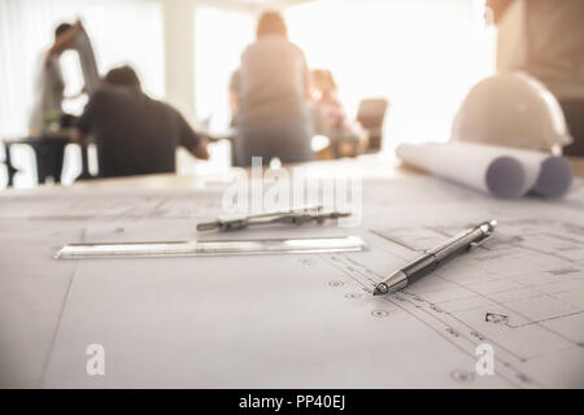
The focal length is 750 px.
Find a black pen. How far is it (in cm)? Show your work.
Pixel: (435, 257)
Opposite edges: (374, 293), (496, 222)
Apparent size = √((496 - 374)² + (293 - 222)²) = 141 px
True size ≈ 9.1 cm
Distance = focal length × true size / apparent size = 750 × 9.1 / 141 = 48.4 cm
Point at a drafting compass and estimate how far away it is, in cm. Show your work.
Pixel: (271, 219)
Opposite edges: (197, 226), (349, 213)
Apparent size = √((349 - 197)² + (226 - 213)²) = 153 px
True size ≈ 12.0 cm
Distance = focal length × true size / apparent size = 750 × 12.0 / 153 = 58.8 cm
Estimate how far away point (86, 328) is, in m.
0.42
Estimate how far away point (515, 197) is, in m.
0.71
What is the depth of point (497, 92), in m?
0.84
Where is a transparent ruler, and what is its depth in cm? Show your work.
Pixel: (208, 247)
Opposite edges: (55, 254), (364, 244)
Apparent size = √((364 - 55)² + (254 - 244)²) = 309 px
True size ≈ 21.7 cm
Distance = focal length × true size / apparent size = 750 × 21.7 / 309 = 52.7 cm
